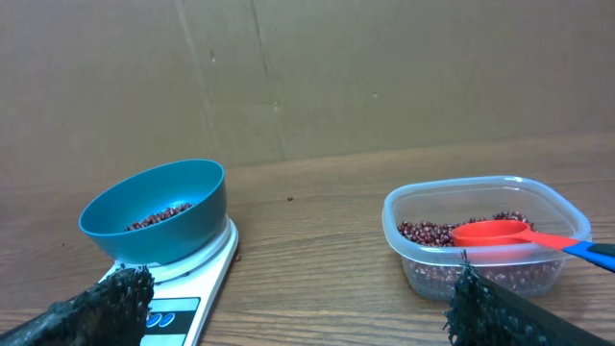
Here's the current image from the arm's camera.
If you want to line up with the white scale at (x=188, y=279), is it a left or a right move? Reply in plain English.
Going by the photo, left.
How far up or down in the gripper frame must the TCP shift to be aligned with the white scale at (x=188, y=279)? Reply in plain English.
Shift 0.179 m down.
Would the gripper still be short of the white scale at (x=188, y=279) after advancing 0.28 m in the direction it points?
no
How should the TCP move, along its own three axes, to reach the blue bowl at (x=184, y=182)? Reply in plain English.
Shift 0.175 m to the left, 0.129 m down and 0.329 m forward.
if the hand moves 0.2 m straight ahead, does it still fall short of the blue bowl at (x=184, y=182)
yes
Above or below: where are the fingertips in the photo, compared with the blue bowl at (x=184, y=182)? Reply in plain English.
In the photo, the fingertips are below the blue bowl at (x=184, y=182).
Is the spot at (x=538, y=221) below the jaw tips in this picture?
No.
